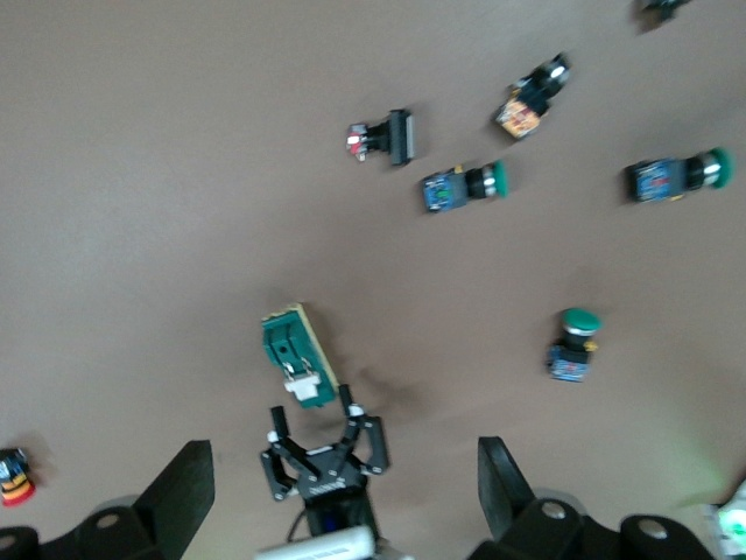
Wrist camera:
1. Advance the TCP 60 cm along its approach direction: would it remain short of the switch?
no
2. need to line the fingers up with the switch, which way, left or right?
Left, as far as I can tell.
